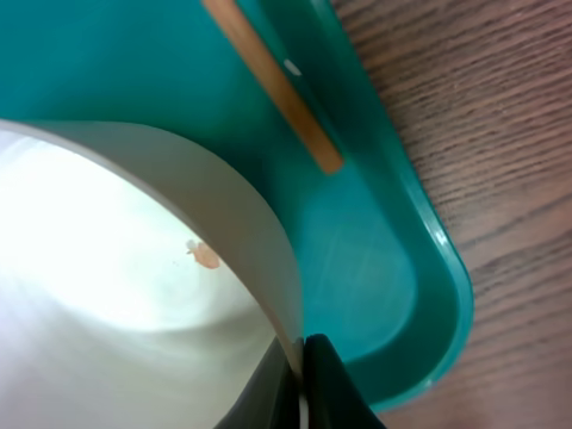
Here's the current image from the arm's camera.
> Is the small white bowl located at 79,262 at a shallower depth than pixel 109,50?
No
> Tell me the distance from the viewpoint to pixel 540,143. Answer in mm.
~113 mm
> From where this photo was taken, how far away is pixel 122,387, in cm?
~13.7 cm
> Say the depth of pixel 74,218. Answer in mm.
~126 mm
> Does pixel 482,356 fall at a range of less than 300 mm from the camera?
Yes
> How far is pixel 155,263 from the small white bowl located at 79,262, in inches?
~1.1 in
